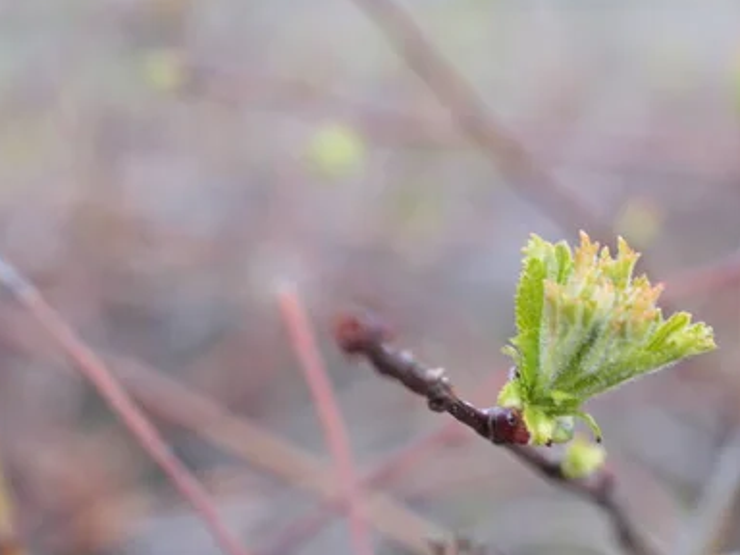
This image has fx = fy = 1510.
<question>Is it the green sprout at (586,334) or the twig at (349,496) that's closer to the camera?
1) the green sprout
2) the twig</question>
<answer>1) the green sprout</answer>
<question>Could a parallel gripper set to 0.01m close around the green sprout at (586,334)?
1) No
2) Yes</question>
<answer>1) No</answer>
